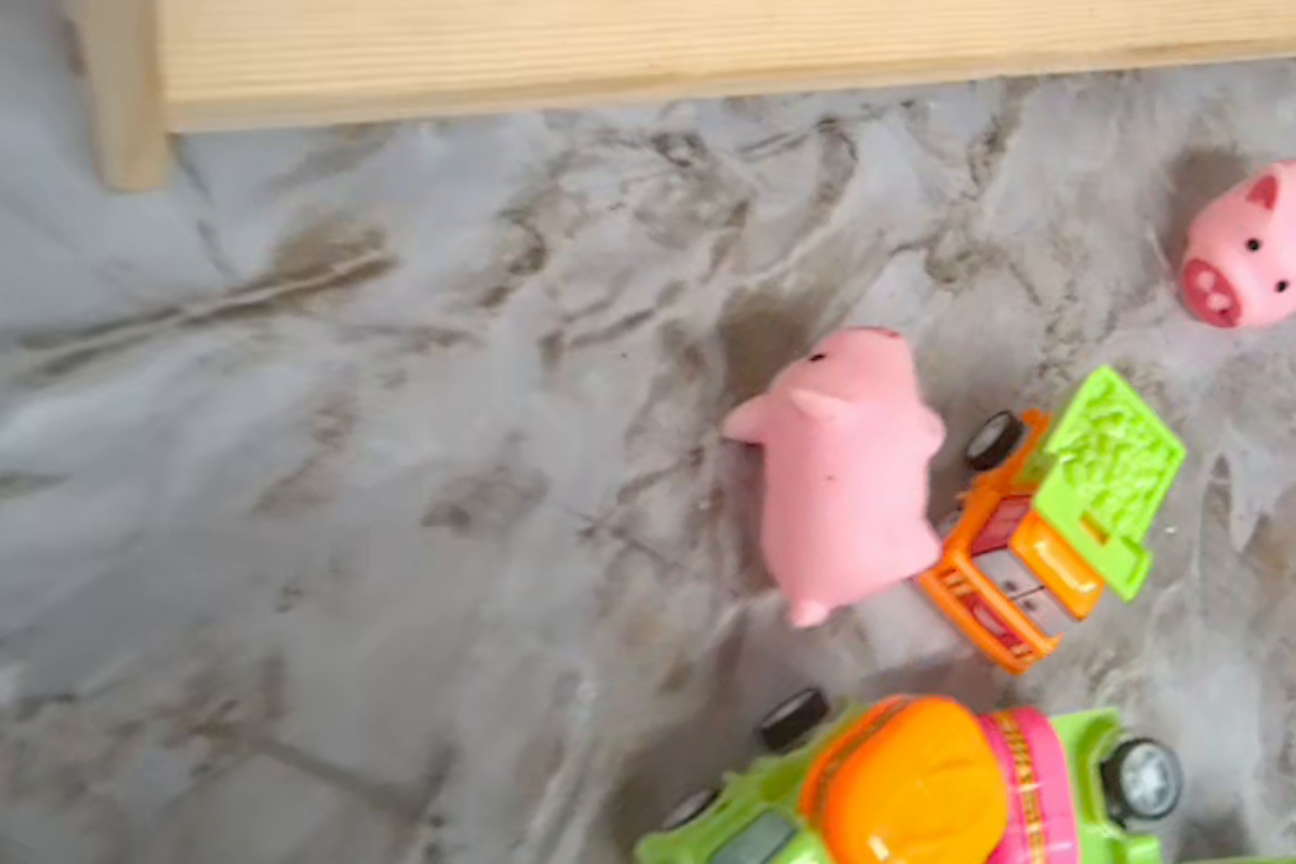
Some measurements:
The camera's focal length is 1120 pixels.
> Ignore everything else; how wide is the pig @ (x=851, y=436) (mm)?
Approximately 33 millimetres.
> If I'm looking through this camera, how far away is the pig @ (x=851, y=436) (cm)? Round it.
Approximately 18 centimetres.
